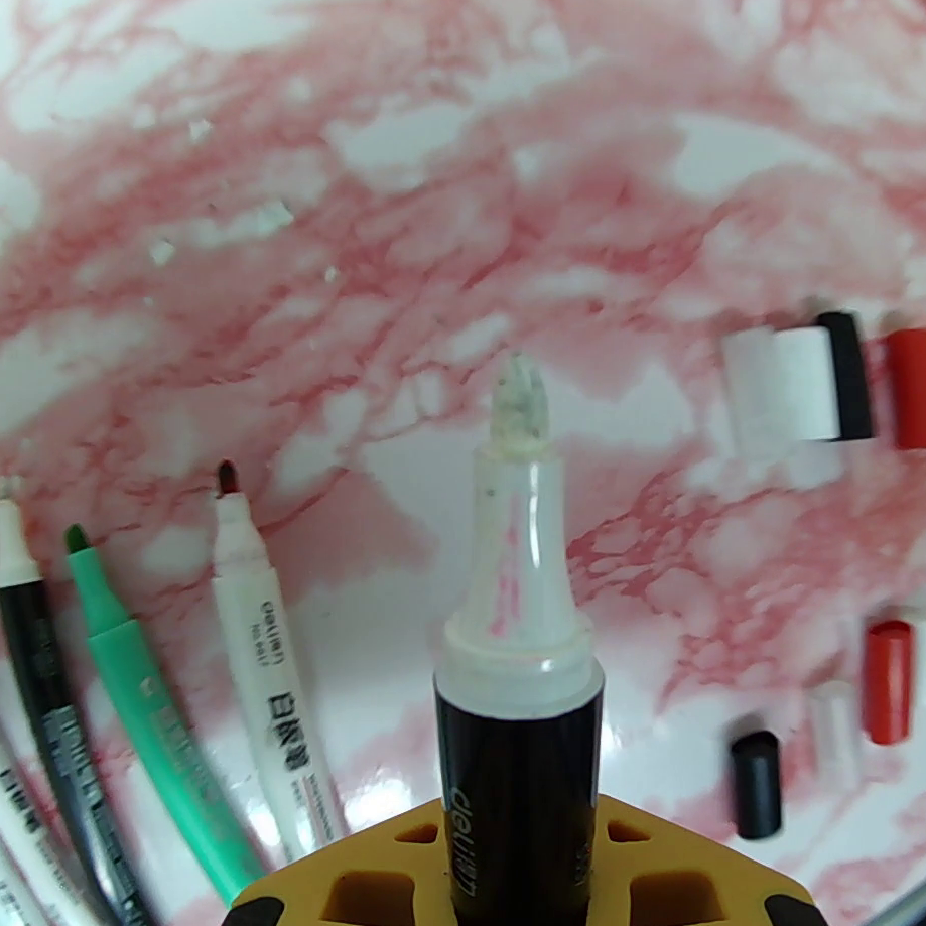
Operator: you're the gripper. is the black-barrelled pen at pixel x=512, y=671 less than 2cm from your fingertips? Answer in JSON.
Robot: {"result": false}
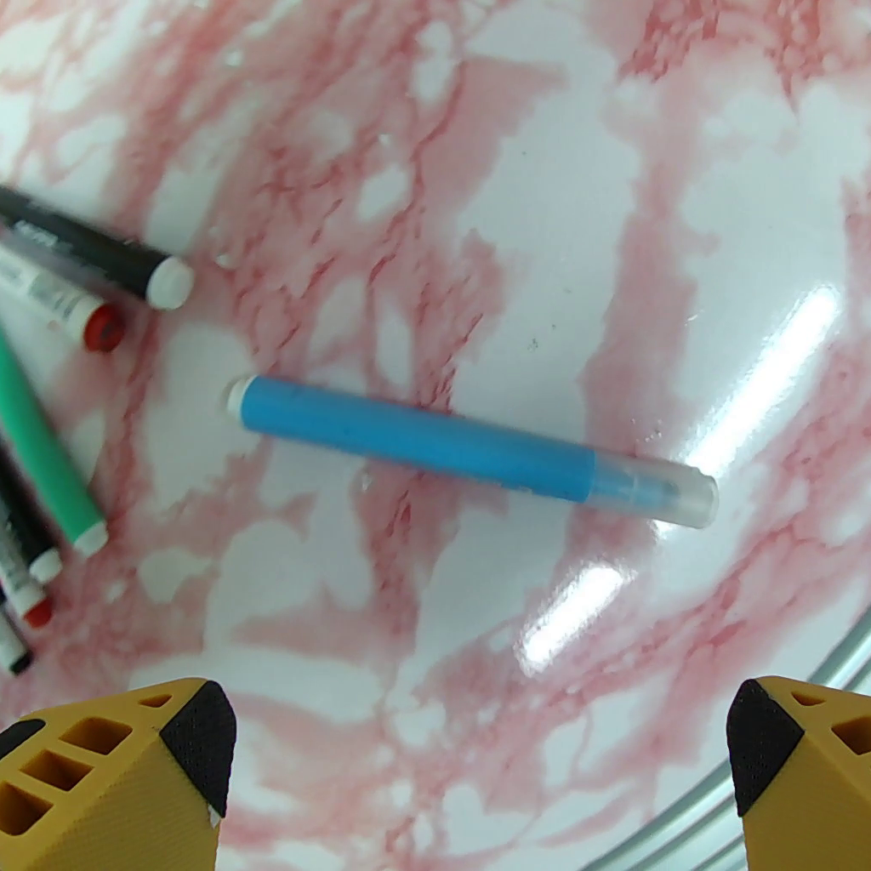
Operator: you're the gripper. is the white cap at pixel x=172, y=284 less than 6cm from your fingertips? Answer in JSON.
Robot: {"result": false}
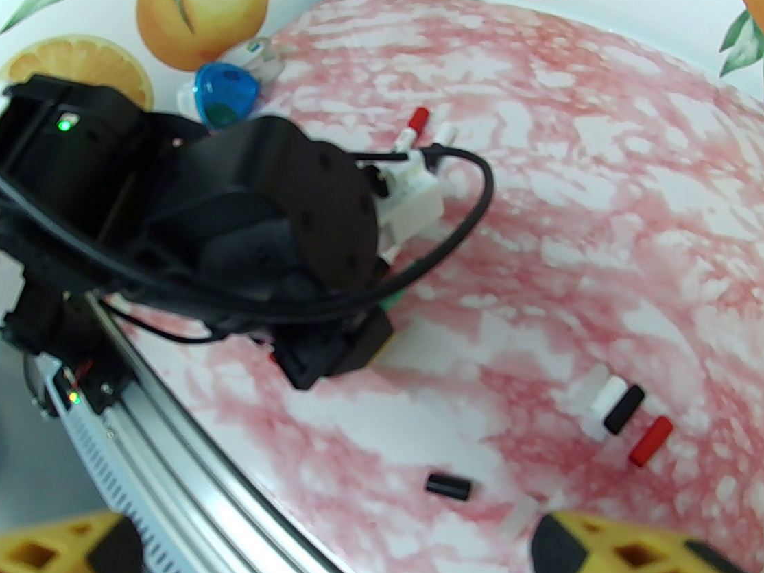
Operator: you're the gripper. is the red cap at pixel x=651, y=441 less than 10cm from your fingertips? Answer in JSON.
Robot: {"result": false}
